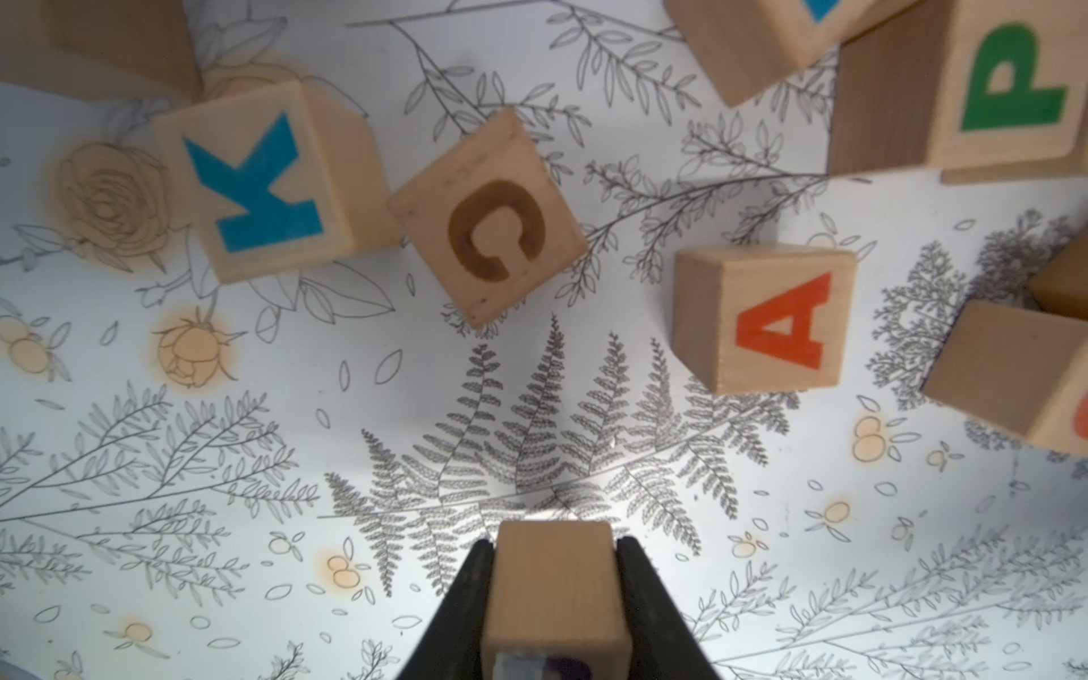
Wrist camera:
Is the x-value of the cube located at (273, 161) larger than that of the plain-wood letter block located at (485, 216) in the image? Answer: No.
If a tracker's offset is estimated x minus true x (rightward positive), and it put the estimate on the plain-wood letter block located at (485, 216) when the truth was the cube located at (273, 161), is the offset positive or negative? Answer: Positive.
